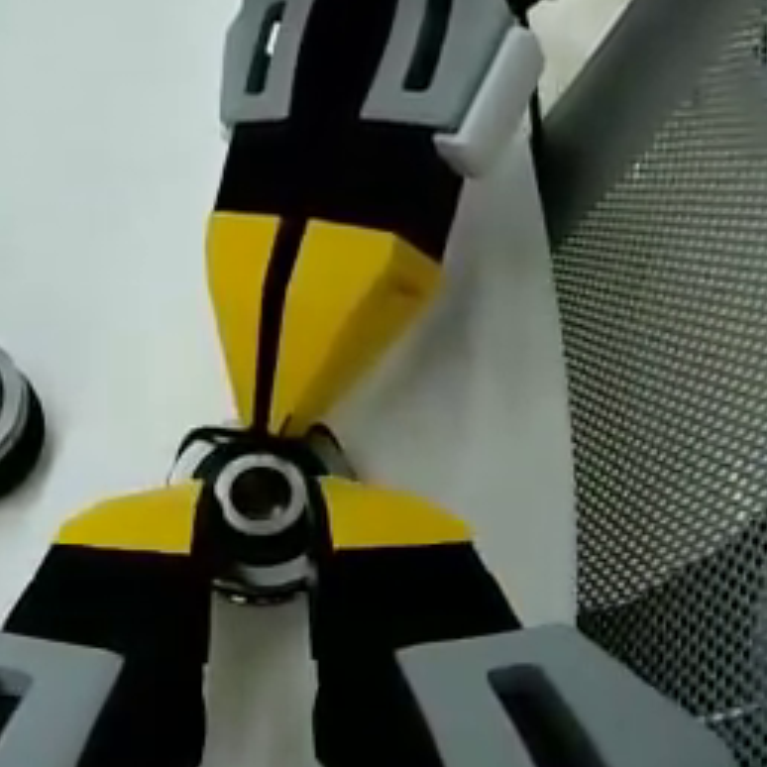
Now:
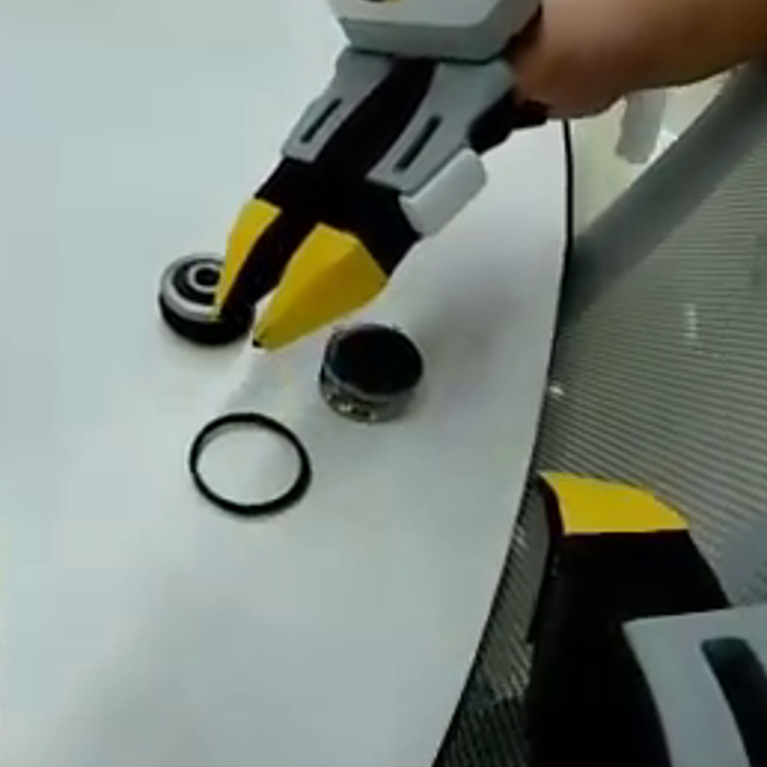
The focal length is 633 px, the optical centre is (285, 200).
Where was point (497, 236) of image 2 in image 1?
hidden
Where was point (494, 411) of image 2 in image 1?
[497, 487]
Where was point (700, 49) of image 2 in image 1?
out of view
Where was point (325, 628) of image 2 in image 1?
out of view
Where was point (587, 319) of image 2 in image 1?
[586, 248]
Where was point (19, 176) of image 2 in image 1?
out of view
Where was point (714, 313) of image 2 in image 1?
out of view
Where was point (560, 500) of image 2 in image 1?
on the gripper
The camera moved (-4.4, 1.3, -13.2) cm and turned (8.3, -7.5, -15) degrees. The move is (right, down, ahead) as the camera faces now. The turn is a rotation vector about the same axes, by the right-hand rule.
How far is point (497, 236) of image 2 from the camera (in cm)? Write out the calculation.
Same point in image 1: hidden, so can't triangulate
Estimated depth ≈ 36.7 cm
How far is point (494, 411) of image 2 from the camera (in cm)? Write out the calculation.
Same point in image 1: (497, 487)
Lens distortion: too large to triangulate
Estimated depth ≈ 25.4 cm
